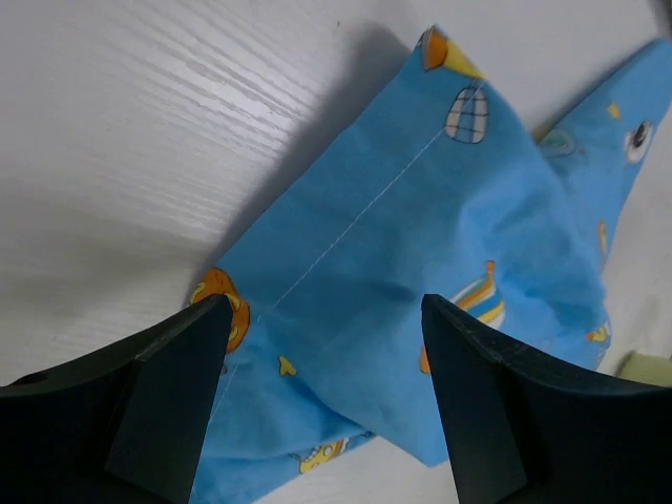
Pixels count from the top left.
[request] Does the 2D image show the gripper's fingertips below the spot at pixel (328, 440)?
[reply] No.
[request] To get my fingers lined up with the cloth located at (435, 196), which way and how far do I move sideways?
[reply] For the fingers to line up with the cloth located at (435, 196), the hand should shift 4.4 centimeters right.
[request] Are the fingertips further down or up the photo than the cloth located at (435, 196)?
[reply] In the photo, the fingertips appear further down.
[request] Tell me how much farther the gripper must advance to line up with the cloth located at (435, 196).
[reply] Ignoring sideways offset, the cloth located at (435, 196) is ahead of the fingertips along the gripper's pointing direction by 3.9 centimeters.
